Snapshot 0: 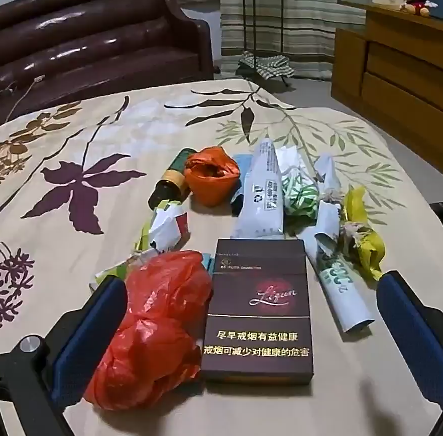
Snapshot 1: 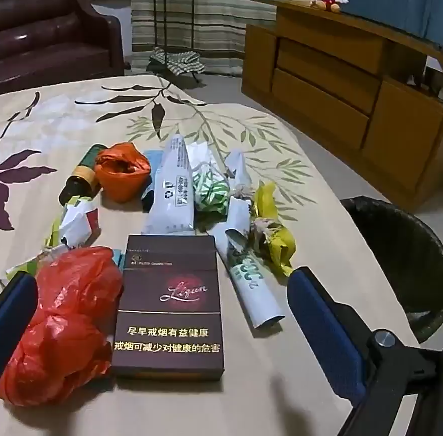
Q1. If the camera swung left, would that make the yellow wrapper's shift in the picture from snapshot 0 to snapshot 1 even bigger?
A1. no

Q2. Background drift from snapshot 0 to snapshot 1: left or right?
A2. left

